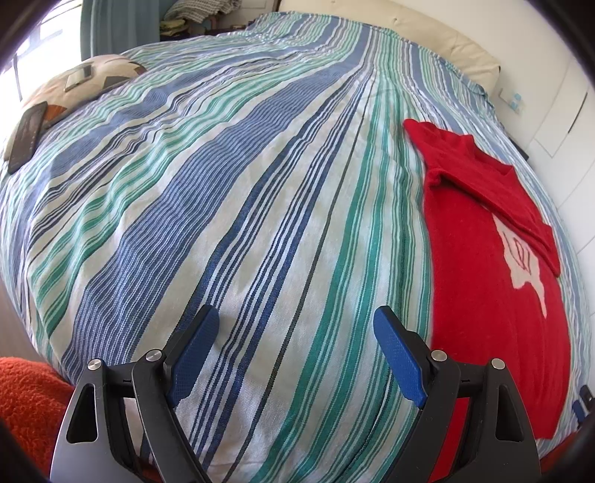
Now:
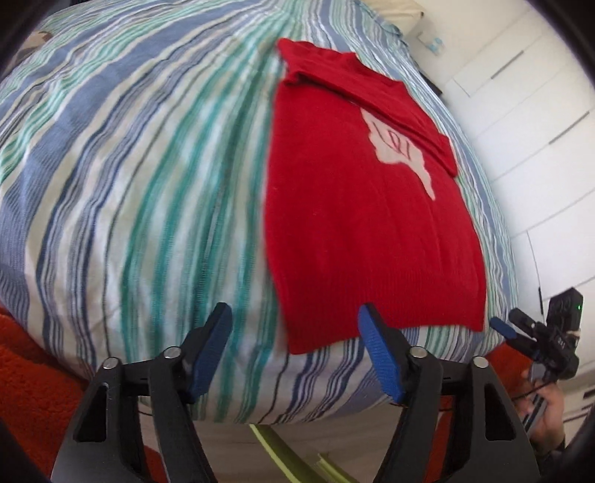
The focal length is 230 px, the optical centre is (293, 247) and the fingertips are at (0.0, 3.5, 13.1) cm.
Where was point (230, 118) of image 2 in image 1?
[393, 245]
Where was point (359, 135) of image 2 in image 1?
[497, 257]
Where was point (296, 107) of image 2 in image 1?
[445, 223]
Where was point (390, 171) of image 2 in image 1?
[520, 297]
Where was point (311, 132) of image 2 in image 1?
[464, 262]
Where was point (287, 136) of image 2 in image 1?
[447, 271]
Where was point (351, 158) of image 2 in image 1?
[496, 292]
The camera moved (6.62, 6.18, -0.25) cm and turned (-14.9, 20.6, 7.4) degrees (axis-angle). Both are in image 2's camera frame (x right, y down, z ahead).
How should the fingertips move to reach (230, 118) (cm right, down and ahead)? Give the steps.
In image 1: (393, 245)
Lens distortion: too large to triangulate
Depth ~ 17.4 cm
Right of the camera ~ -5.6 cm
Down from the camera ~ -11.4 cm
From the fingertips = (right, down, depth) - fingertips = (-5.6, -11.4, 17.4) - (0.0, 3.5, 13.1) = (-5.6, -14.9, 4.3) cm
Between the fingers? no
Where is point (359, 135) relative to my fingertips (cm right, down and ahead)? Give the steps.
In image 1: (497, 257)
Lens distortion: too large to triangulate
Depth ~ 23.4 cm
Right of the camera ~ 7.5 cm
Down from the camera ~ -12.8 cm
From the fingertips = (right, down, depth) - fingertips = (7.5, -12.8, 23.4) - (0.0, 3.5, 13.1) = (7.5, -16.3, 10.3) cm
Between the fingers? no
